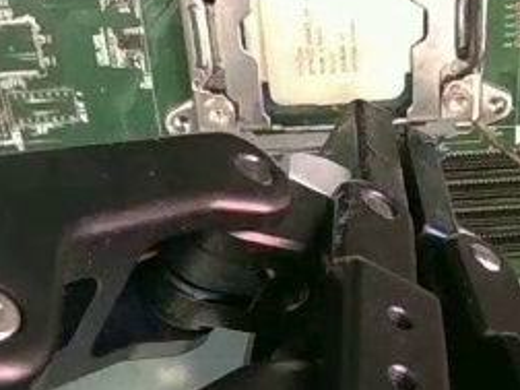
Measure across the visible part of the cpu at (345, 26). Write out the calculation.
Physical span ≈ 4.6 cm
Edge pixels: (258, 30), (423, 24)
Apparent span = sqrt((423 - 258)^2 + (30 - 24)^2) = 165 px
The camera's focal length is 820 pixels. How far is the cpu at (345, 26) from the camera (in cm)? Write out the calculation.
Depth = focal length * physical span / apparent span = 820 * 4.6 / 165 = 22.9 cm
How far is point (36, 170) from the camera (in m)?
0.089
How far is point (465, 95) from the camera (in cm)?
23.8
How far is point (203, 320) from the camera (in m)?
0.110
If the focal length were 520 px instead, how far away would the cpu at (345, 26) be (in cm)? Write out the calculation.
Depth = focal length * physical span / apparent span = 520 * 4.6 / 165 = 14.5 cm
